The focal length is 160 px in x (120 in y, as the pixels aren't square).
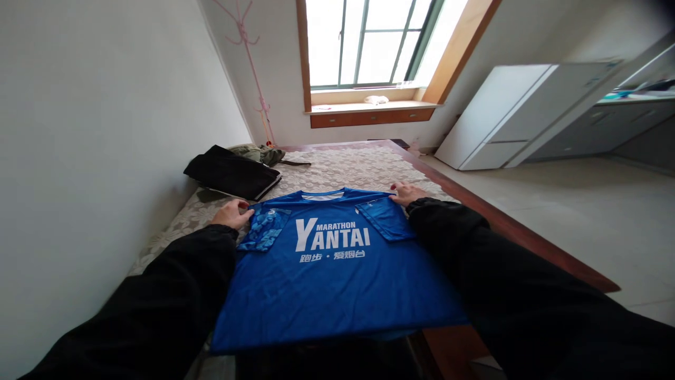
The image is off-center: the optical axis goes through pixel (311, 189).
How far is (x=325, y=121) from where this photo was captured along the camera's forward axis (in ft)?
6.424

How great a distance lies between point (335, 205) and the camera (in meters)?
0.540

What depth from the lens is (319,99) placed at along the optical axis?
1860 millimetres

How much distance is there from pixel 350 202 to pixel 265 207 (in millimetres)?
284

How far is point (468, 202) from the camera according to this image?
55.1cm

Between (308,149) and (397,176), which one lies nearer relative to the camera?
(397,176)

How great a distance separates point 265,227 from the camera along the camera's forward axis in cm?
47.9

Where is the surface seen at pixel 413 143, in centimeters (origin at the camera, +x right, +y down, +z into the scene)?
(142.5, -85.5, 230.3)

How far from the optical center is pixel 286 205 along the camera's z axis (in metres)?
0.546

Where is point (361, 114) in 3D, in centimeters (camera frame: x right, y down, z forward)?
(58.9, -117.7, 195.7)

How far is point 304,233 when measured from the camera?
1.515 feet

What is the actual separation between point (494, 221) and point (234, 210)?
2.414ft

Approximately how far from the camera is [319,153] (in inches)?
35.04

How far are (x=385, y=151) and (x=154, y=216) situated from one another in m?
1.027

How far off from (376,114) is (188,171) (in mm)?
2138

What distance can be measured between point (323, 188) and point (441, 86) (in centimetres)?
223.5

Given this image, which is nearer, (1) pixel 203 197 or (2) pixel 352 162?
(1) pixel 203 197

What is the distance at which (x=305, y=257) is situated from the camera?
40.1 centimetres

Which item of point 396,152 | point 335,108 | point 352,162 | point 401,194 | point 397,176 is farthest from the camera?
point 335,108

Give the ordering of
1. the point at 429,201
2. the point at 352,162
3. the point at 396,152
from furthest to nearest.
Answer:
the point at 396,152 → the point at 352,162 → the point at 429,201

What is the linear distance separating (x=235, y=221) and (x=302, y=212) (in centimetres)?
19.8

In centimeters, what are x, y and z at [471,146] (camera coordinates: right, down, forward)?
(176.7, -63.5, 182.2)

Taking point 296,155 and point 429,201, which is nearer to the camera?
point 429,201
